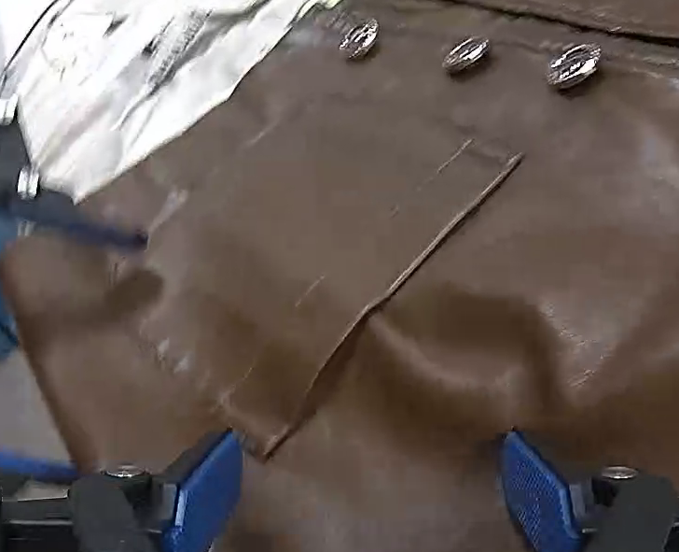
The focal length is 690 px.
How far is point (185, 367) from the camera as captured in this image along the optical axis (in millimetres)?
232

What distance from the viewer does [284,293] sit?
0.232 meters

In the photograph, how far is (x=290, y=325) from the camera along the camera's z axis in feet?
0.727

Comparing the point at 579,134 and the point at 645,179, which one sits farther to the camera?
the point at 579,134

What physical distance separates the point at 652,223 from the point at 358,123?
0.439ft

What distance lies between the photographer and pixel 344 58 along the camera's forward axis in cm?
31.7

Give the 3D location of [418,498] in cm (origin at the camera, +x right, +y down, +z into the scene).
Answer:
(2.0, 5.6, 16.9)

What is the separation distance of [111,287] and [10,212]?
0.205 feet

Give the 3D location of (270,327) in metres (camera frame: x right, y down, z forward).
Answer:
(-0.023, 0.017, 0.226)

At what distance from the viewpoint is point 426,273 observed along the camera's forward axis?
0.685 feet

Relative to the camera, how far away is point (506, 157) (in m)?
0.225

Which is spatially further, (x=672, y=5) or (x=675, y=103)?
(x=672, y=5)

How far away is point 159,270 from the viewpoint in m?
0.272

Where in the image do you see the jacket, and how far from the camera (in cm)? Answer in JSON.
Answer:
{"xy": [625, 233], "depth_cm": 18.3}

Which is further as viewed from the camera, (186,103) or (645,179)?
(186,103)

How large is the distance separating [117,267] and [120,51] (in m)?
0.241

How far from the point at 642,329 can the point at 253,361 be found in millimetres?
119

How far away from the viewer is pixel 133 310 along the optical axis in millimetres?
262
